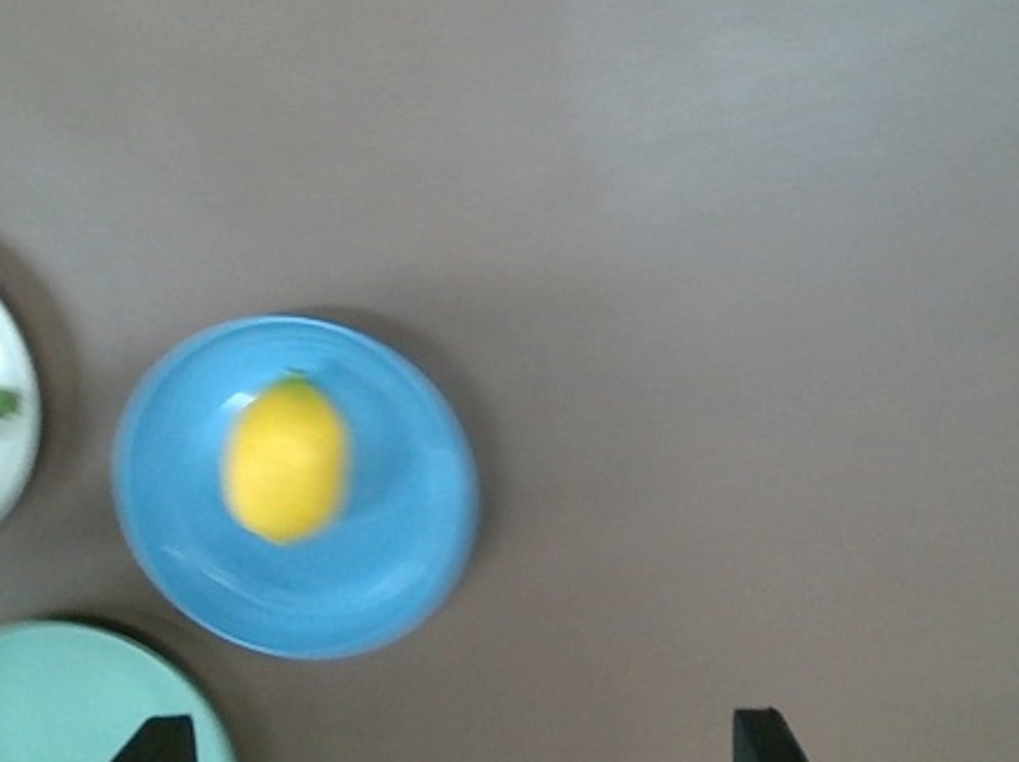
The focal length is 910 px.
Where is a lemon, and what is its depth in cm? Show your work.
Pixel: (283, 471)
Edges: (235, 517), (339, 414)
Size in pixels = sqrt((339 - 235)^2 + (517 - 414)^2) = 146 px
Real size: about 7.6 cm
Distance from the camera = focal length * real size / size in pixels = 910 * 7.6 / 146 = 47.4 cm
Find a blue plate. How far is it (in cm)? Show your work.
Pixel: (342, 591)
Edges: (116, 488), (476, 488)
Size in pixels = 476 - 116 = 360 px
Real size: about 20.6 cm
Distance from the camera = focal length * real size / size in pixels = 910 * 20.6 / 360 = 52.1 cm
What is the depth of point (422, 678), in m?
0.550
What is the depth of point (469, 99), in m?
0.477
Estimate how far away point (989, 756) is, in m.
0.530
